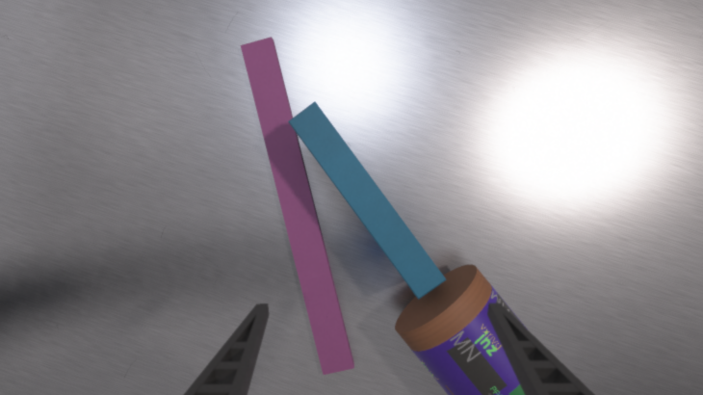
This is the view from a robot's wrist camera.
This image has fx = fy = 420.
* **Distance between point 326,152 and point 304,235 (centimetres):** 8
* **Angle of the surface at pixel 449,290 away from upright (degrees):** 0
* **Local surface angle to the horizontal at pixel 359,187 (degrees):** 0
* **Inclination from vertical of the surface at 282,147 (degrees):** 90
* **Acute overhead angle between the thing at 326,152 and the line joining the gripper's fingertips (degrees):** 54
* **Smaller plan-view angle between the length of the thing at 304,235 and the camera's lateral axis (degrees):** 76
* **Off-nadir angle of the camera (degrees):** 4
